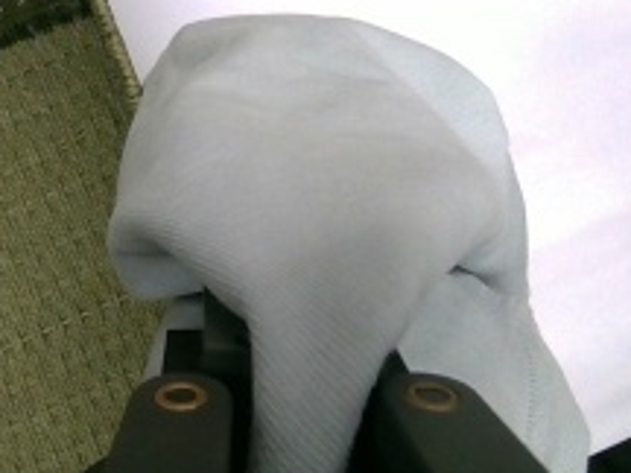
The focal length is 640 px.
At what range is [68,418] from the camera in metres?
0.36

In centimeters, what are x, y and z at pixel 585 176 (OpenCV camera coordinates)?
(17.3, -3.8, 45.1)

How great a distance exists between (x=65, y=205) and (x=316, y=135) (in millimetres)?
315

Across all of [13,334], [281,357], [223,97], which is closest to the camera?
[281,357]

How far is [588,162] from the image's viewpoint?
1.484 ft

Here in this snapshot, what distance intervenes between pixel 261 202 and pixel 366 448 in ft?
0.12

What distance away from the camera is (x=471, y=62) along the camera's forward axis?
0.44 m

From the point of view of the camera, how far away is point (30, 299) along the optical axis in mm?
364

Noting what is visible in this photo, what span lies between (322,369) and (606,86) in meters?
0.44

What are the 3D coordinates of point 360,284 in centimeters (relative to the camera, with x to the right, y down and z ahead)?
(0.5, 0.6, 8.4)

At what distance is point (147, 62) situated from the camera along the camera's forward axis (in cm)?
39.2

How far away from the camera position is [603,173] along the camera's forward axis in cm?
45.4

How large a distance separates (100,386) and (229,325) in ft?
1.04

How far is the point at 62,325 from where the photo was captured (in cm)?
36.8

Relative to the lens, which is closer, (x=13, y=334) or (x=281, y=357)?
(x=281, y=357)

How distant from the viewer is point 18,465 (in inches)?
13.98

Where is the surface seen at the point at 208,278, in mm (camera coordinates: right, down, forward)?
(-15, 6, 88)

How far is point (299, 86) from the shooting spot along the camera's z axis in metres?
0.11

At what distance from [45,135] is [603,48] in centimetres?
36.8

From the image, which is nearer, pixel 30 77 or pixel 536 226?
pixel 30 77

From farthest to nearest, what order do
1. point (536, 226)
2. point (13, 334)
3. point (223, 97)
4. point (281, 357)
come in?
point (536, 226), point (13, 334), point (223, 97), point (281, 357)
